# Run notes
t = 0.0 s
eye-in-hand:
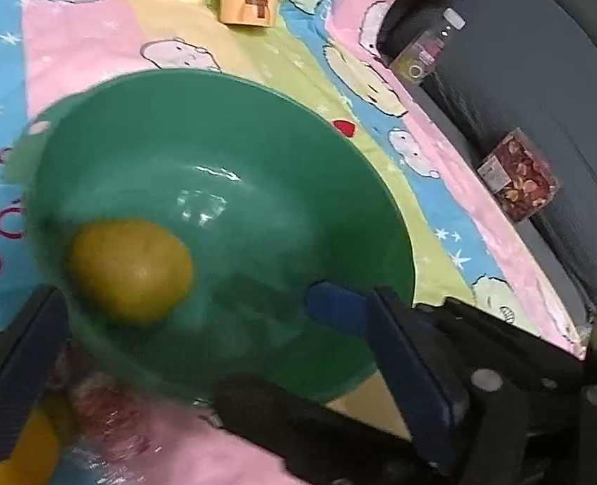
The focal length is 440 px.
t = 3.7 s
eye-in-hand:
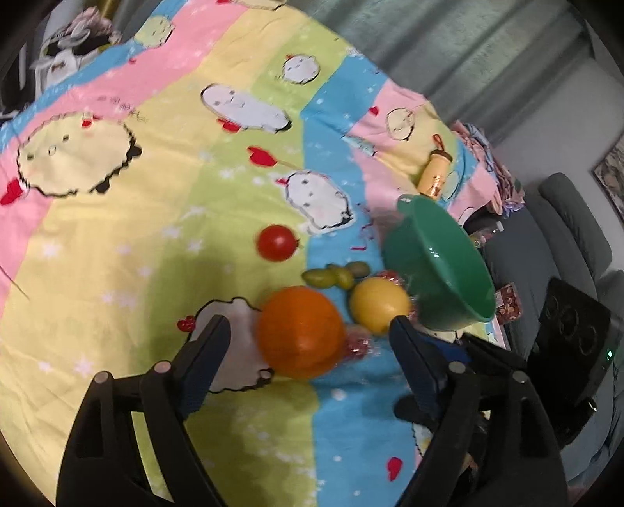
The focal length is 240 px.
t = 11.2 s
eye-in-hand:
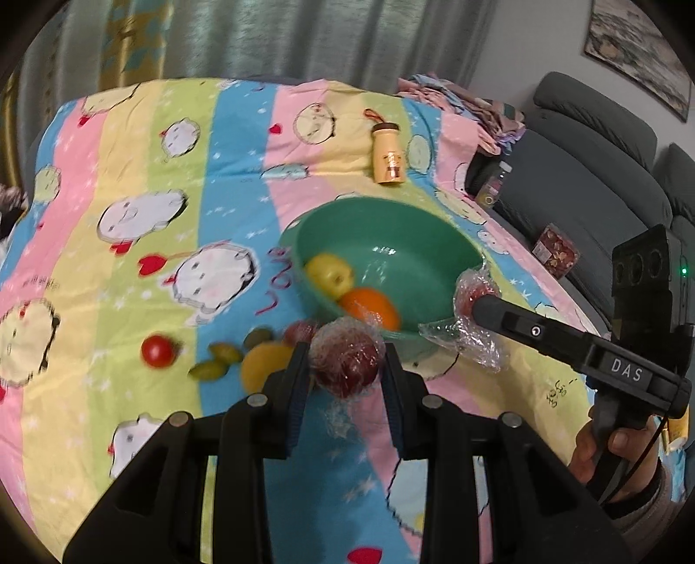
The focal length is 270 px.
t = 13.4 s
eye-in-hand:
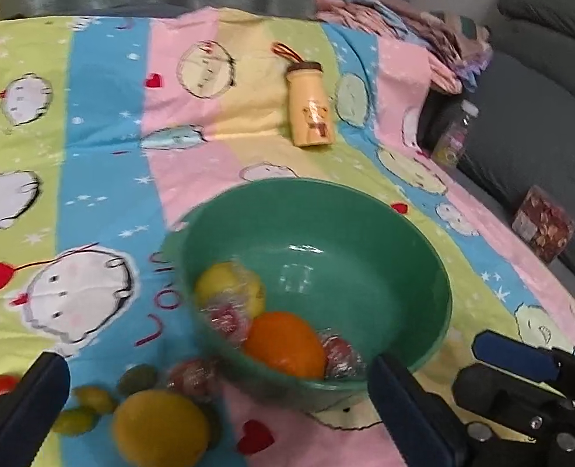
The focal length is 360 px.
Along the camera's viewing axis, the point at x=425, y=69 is 67.1 cm out.
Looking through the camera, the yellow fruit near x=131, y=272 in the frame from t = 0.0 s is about 18.5 cm away.
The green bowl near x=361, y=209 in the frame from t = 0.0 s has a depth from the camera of 28.1 cm.
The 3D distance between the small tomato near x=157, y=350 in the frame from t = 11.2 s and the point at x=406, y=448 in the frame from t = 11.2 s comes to 21.2 cm.
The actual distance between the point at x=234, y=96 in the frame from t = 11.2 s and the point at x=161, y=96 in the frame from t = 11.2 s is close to 15.8 cm.
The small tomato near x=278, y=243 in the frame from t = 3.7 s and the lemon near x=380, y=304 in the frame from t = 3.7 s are 10.3 cm apart.
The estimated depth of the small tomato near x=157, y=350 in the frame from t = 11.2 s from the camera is 17.9 cm.
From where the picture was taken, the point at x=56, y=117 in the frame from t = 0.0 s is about 18.1 cm away.
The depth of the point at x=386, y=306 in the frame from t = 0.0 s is 11.0 cm.
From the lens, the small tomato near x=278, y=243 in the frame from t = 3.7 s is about 19.7 cm away.
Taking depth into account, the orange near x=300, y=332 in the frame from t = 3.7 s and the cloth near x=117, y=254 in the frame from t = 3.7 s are 14.0 cm apart.
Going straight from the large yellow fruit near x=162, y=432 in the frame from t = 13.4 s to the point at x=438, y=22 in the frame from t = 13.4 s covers 91.7 cm.
